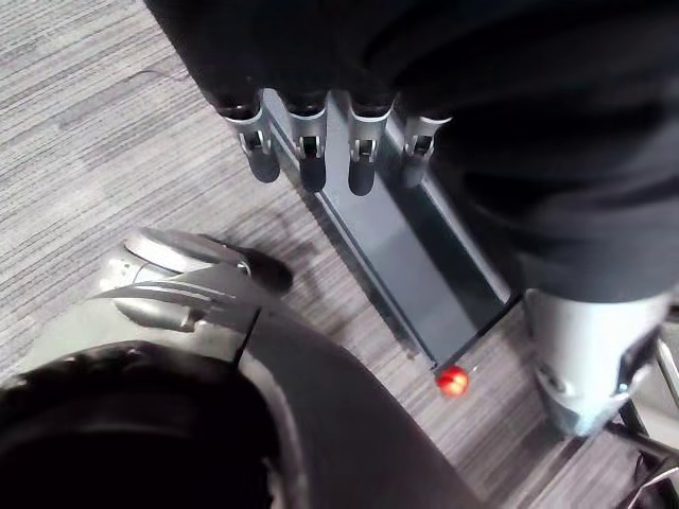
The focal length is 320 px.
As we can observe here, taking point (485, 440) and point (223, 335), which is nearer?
point (223, 335)

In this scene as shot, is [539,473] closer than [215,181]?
No

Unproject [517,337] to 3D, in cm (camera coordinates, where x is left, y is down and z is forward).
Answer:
(-37.3, 16.6, 72.8)

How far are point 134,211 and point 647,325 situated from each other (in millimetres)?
593

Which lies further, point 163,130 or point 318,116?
point 163,130

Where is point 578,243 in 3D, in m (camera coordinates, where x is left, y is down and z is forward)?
(-0.050, -0.004, 0.071)

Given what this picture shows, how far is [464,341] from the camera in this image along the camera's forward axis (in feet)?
1.74

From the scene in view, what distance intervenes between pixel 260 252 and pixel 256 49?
0.52 metres

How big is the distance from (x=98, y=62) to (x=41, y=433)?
0.60 meters

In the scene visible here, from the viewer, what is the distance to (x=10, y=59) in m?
0.45

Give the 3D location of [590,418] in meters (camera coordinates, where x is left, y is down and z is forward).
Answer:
(-0.101, 0.065, 0.137)

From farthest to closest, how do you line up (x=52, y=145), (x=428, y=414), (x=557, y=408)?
(x=428, y=414), (x=52, y=145), (x=557, y=408)

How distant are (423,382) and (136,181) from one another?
627mm

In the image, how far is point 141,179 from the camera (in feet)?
1.65

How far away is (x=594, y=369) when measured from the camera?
0.367 feet

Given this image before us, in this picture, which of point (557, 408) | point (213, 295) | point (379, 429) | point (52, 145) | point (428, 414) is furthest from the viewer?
point (428, 414)

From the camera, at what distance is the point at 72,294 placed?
0.48 meters

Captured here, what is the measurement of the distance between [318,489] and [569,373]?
9.5cm

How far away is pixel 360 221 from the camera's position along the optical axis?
19.18 inches

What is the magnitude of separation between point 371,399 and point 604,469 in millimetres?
1027

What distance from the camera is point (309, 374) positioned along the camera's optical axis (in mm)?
122

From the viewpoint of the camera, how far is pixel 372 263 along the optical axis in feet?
1.62

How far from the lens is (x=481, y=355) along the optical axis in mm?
700
